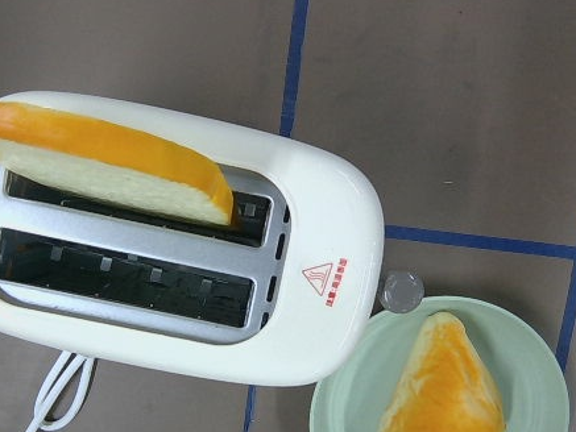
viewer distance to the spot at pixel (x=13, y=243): 32.0 cm
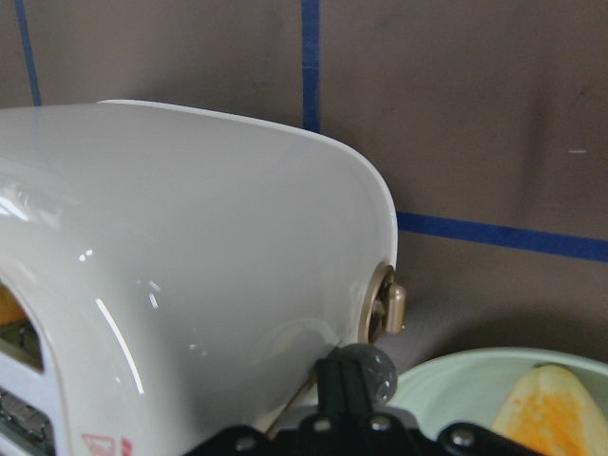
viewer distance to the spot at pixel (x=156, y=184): 13.3 cm
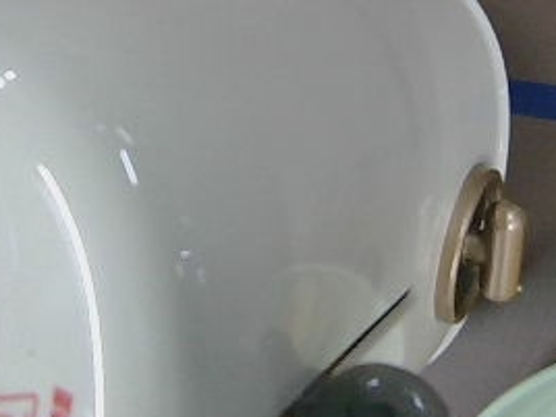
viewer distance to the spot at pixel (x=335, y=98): 17.5 cm
